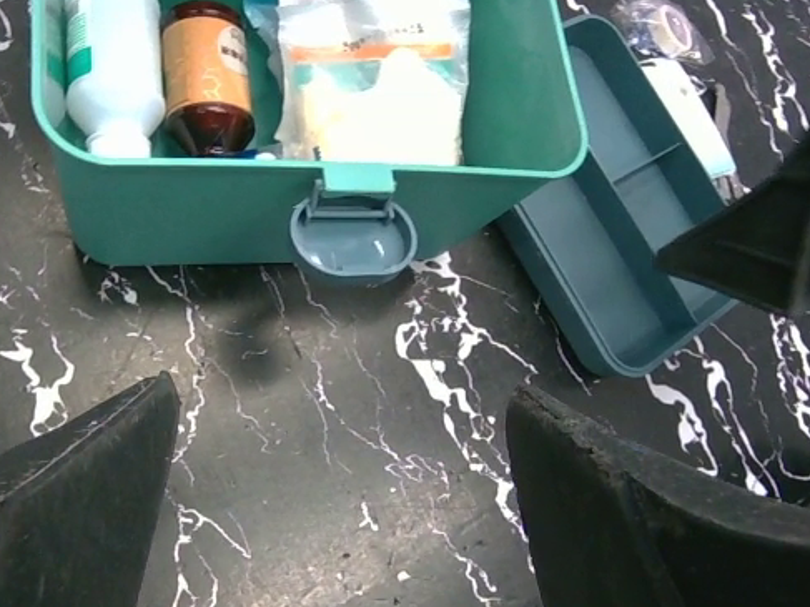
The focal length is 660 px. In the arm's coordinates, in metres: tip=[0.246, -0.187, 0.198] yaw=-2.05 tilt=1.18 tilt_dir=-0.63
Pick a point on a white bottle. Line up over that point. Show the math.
White bottle: pixel (108, 54)
Going straight down, the gripper lands at: (214, 455)
Offset right in the image ≈ -0.067 m
Offset up in the image ≈ 0.176 m
Image right, in the arm's axes = (cos(yaw), sin(yaw)) = (cos(-2.05), sin(-2.05)) = (-0.461, -0.887)
Image up, in the arm's axes = (-sin(yaw), cos(yaw)) = (0.887, -0.461)
Move = offset right × image right + offset up × image up = -0.067 × (-0.461, -0.887) + 0.176 × (0.887, -0.461) = (0.187, -0.022) m
Target = tip + move = (0.246, -0.187) + (0.187, -0.022) = (0.433, -0.209) m
Distance to move = √(0.187² + (-0.022)²) = 0.188 m
Already lined up (within 0.02 m)? 0.188 ≥ 0.02, so no
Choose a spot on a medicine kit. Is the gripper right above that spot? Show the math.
Medicine kit: pixel (208, 220)
Going straight down, the gripper lands at: (214, 455)
Offset right in the image ≈ -0.019 m
Offset up in the image ≈ 0.088 m
Image right, in the arm's axes = (cos(yaw), sin(yaw)) = (cos(-2.05), sin(-2.05)) = (-0.461, -0.887)
Image up, in the arm's axes = (-sin(yaw), cos(yaw)) = (0.887, -0.461)
Move = offset right × image right + offset up × image up = -0.019 × (-0.461, -0.887) + 0.088 × (0.887, -0.461) = (0.087, -0.024) m
Target = tip + move = (0.246, -0.187) + (0.087, -0.024) = (0.333, -0.211) m
Distance to move = √(0.087² + (-0.024)²) = 0.090 m
Lined up (within 0.02 m)? 0.090 ≥ 0.02, so no
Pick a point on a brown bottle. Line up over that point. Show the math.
Brown bottle: pixel (208, 78)
Going straight down, the gripper lands at: (214, 455)
Offset right in the image ≈ -0.021 m
Offset up in the image ≈ 0.174 m
Image right, in the arm's axes = (cos(yaw), sin(yaw)) = (cos(-2.05), sin(-2.05)) = (-0.461, -0.887)
Image up, in the arm's axes = (-sin(yaw), cos(yaw)) = (0.887, -0.461)
Move = offset right × image right + offset up × image up = -0.021 × (-0.461, -0.887) + 0.174 × (0.887, -0.461) = (0.164, -0.062) m
Target = tip + move = (0.246, -0.187) + (0.164, -0.062) = (0.410, -0.249) m
Distance to move = √(0.164² + (-0.062)²) = 0.175 m
Already lined up (within 0.02 m)? 0.175 ≥ 0.02, so no
